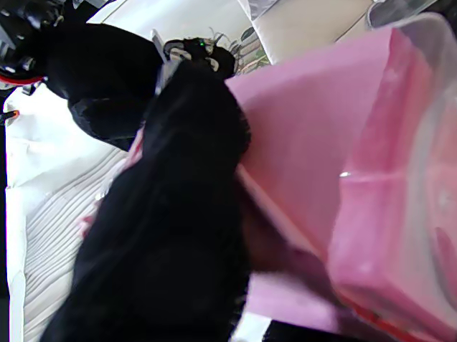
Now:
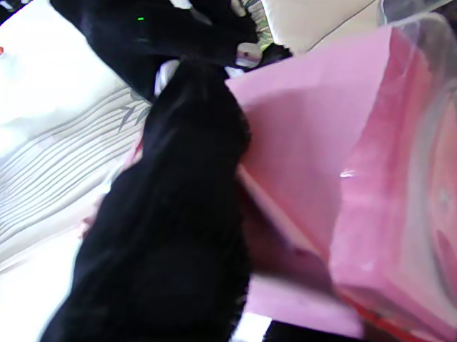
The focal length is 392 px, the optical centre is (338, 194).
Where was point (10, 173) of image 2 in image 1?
[38, 228]
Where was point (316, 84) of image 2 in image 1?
moved
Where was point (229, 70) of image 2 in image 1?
hidden
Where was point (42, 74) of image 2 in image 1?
[59, 131]
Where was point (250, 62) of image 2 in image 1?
hidden
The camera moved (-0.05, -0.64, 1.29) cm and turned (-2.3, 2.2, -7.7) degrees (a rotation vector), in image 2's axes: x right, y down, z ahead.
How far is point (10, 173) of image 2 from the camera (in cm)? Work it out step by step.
In image 1: (38, 228)
Lens distortion: small
Without the rotation = (38, 228) rotated by (2.3, -2.2, 7.7) degrees = (13, 170)
Disparity in x = 13 - 10 = 3 px, too small to triangulate
Depth ≈ 92.0 cm
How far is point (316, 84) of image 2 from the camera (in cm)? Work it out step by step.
In image 1: it moved, so can't triangulate
Depth ≈ 9.0 cm
